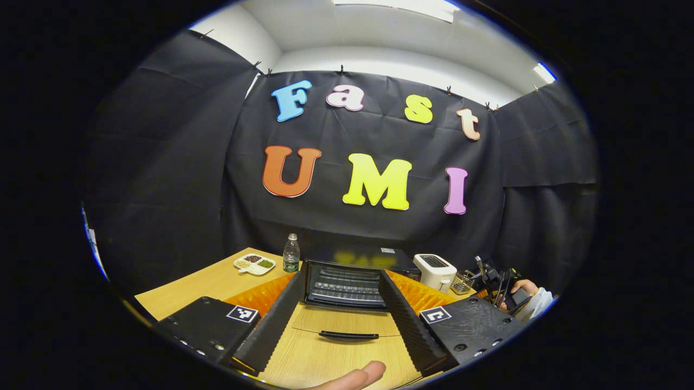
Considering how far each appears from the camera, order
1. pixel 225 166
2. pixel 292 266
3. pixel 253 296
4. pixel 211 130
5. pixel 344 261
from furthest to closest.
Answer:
pixel 225 166 > pixel 211 130 > pixel 292 266 > pixel 344 261 > pixel 253 296

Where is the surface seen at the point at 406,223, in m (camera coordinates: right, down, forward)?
(0.302, 0.141, 0.807)

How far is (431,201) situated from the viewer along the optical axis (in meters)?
0.805

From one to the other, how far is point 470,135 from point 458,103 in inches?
12.38

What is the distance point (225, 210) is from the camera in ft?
2.587

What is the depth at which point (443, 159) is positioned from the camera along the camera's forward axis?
32.83 inches

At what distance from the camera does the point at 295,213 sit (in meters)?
0.813

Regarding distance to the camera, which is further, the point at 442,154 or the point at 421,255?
the point at 442,154

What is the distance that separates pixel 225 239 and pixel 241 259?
1.064 feet

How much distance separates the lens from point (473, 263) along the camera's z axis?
72.6 centimetres

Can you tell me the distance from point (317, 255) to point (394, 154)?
68.9cm

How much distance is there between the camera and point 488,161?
0.777 meters

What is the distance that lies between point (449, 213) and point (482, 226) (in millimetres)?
252

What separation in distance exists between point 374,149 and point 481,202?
2.312 ft

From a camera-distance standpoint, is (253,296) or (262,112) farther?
(262,112)

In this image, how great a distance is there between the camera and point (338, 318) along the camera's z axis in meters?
0.368

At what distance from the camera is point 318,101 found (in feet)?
2.760

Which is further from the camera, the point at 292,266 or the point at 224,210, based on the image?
the point at 224,210

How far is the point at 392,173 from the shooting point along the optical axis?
84.2cm

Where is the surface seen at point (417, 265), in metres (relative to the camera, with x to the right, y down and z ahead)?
(0.262, 0.275, 0.546)

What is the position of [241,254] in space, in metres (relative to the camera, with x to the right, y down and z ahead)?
(-0.466, 0.290, 0.643)

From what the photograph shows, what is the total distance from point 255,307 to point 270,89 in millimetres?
1212

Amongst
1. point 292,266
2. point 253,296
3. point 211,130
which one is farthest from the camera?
point 211,130
